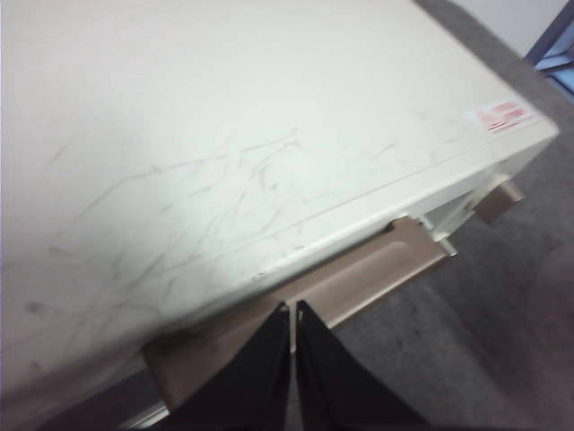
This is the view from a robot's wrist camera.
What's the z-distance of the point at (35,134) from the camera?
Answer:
The estimated depth of the point at (35,134) from the camera is 152 mm.
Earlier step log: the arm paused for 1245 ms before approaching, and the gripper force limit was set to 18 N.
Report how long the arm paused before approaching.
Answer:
The arm paused for 1245 ms before approaching.
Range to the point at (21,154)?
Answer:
The camera is separated from the point at (21,154) by 146 mm.
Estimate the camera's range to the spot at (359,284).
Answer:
The distance between the camera and the spot at (359,284) comes out to 168 mm.
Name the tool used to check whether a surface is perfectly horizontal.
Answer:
A spirit level
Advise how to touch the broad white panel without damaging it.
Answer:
Press gently with soft contact and avoid dragging hard gripper tips across its surface.
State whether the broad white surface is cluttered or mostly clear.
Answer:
The white surface is mostly clear, with nothing stacked on it.
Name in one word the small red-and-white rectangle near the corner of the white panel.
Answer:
Sticker
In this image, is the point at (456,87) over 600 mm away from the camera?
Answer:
No.
